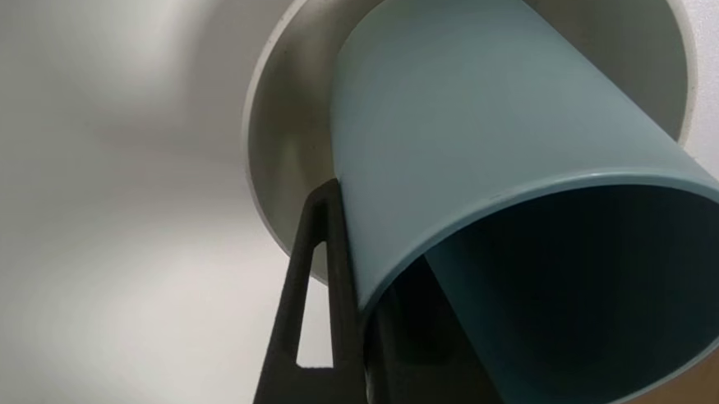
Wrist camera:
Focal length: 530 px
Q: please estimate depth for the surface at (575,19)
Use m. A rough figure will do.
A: 0.17
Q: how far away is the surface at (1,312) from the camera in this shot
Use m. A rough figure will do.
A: 0.25
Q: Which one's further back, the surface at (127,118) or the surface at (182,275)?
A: surface at (182,275)
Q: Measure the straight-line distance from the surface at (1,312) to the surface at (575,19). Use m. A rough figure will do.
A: 0.29
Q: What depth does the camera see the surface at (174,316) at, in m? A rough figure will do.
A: 0.26
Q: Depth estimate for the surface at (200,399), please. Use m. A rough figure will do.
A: 0.29
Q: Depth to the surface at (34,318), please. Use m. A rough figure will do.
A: 0.26
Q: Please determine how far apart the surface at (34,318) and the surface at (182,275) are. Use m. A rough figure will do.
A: 0.09
